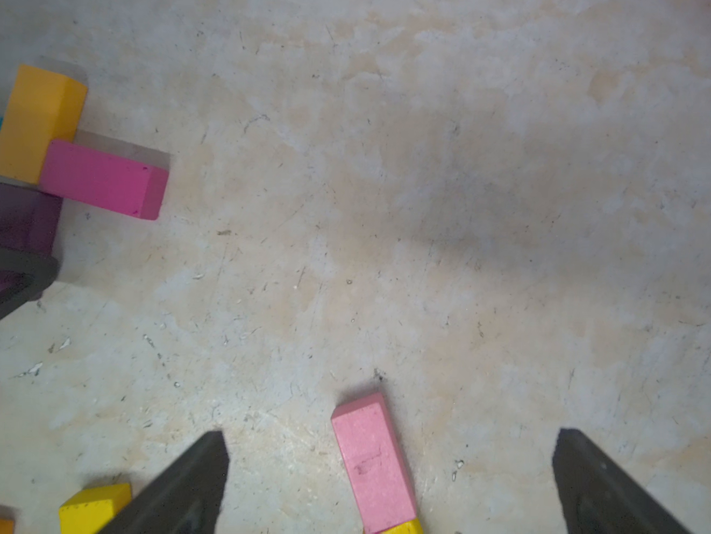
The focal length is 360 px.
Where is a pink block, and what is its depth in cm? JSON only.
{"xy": [373, 464], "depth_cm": 18.9}
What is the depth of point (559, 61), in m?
0.209
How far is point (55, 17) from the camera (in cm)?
21.4
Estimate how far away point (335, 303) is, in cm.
20.5
